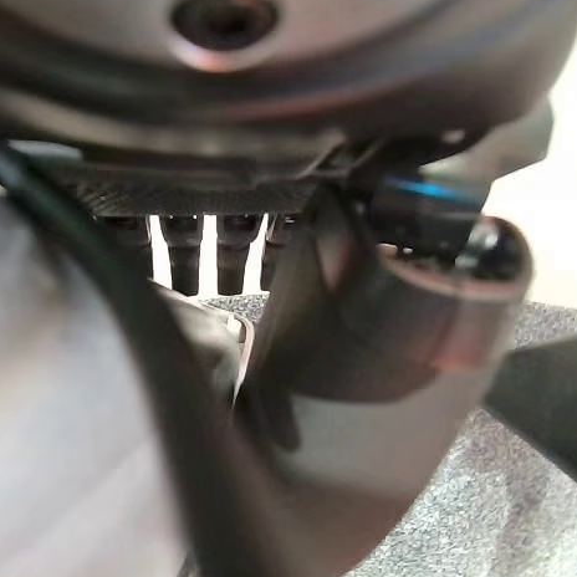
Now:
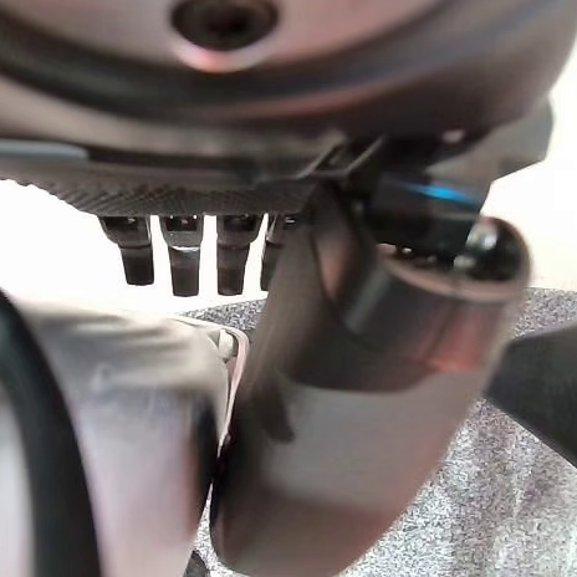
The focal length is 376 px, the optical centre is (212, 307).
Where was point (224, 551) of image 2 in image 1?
hidden
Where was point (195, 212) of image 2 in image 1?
on the gripper
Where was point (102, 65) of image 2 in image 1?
on the gripper
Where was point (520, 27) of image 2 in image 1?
on the gripper
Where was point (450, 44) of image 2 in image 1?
on the gripper
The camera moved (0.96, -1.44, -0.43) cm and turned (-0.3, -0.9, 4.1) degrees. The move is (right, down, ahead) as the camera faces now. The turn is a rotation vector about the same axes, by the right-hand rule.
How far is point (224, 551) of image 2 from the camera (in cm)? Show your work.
Match in image 1: hidden, so can't triangulate
Depth ≈ 10.0 cm
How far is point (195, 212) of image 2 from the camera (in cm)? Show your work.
Match in image 1: it moves with the camera, so can't triangulate
Depth ≈ 8.9 cm
